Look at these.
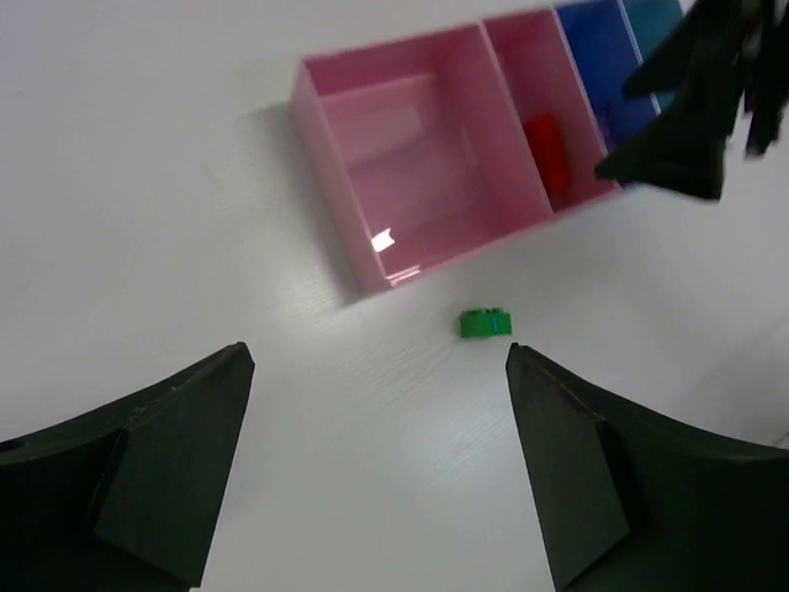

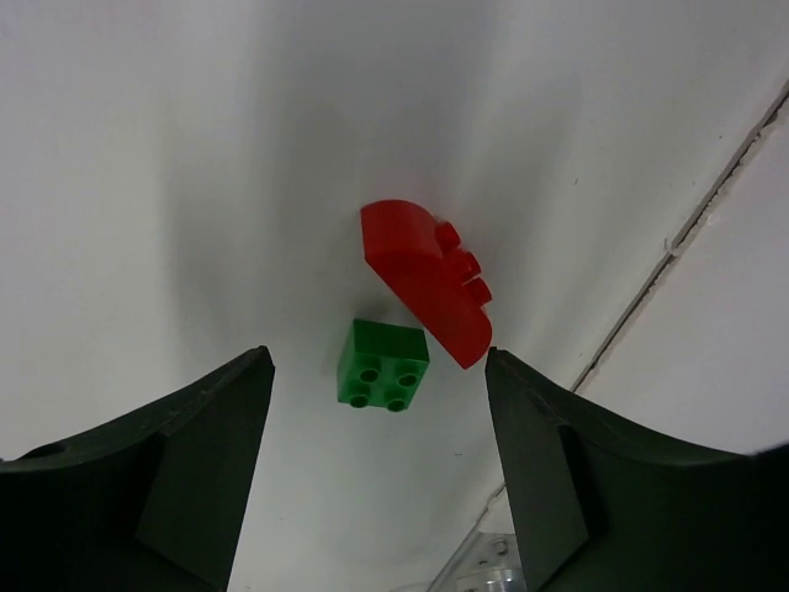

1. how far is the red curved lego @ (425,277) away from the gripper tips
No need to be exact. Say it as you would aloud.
Three centimetres.
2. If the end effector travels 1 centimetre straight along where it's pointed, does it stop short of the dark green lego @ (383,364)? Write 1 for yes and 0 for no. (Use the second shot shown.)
1
